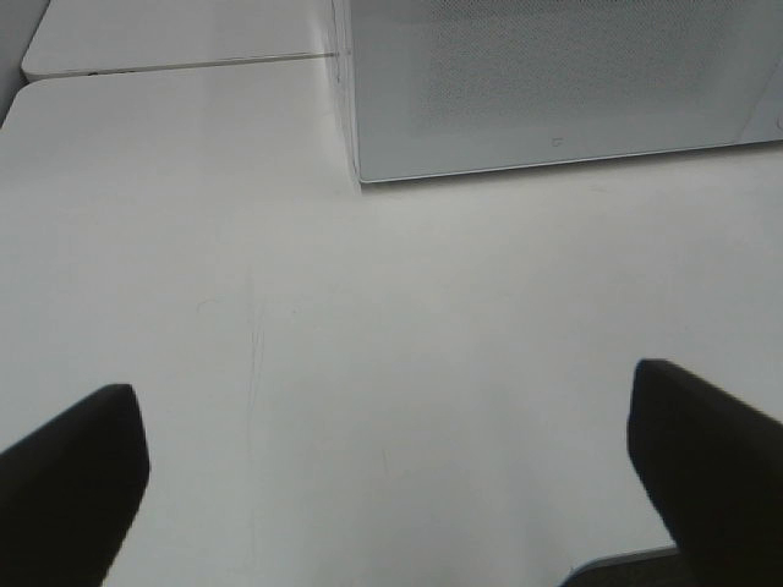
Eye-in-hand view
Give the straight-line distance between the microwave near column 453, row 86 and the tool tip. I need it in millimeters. Roughly 382 mm.
